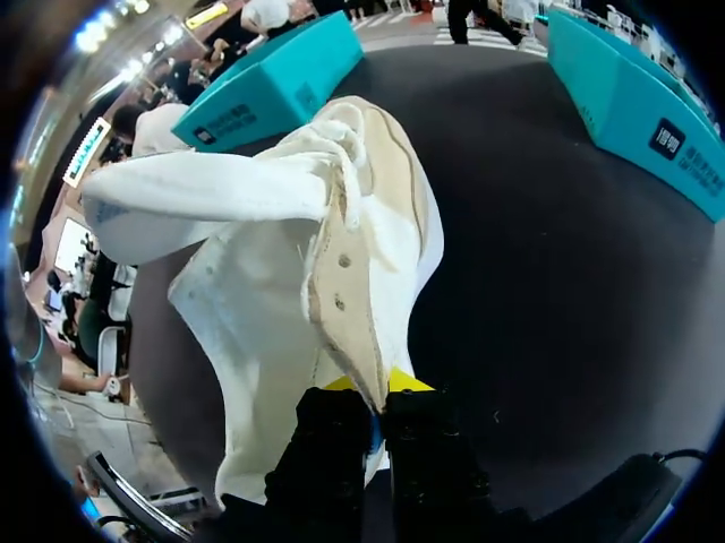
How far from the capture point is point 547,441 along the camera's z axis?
0.383 feet

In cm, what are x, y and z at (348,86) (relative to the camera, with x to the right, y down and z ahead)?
(-5.4, -34.3, 32.3)

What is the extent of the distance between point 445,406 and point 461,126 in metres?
0.28

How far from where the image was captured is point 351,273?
8.6 centimetres

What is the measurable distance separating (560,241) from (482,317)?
0.10 metres

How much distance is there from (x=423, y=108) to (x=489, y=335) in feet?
0.92

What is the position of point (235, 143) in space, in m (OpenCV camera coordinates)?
(-0.290, -0.274, 0.361)

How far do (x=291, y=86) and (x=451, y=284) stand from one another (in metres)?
0.34

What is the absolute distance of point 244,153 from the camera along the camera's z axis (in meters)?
0.35

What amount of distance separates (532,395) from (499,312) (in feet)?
0.23

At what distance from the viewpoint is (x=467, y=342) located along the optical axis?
0.16 m

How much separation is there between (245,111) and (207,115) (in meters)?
0.10

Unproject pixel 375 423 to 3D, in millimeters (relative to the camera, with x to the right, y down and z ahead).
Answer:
(-1, 55, 78)

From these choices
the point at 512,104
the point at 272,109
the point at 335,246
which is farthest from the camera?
the point at 272,109

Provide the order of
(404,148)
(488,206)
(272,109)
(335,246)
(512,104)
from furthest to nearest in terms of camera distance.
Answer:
(272,109), (512,104), (488,206), (404,148), (335,246)

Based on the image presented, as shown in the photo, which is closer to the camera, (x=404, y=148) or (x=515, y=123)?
(x=404, y=148)

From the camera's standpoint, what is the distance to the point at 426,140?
23.0 cm

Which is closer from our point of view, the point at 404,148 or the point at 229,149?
the point at 404,148

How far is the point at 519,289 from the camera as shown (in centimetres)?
16.1

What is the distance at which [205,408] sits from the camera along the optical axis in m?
0.22

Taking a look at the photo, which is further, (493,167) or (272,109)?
(272,109)

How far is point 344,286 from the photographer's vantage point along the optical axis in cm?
8.3

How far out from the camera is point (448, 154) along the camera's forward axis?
216mm
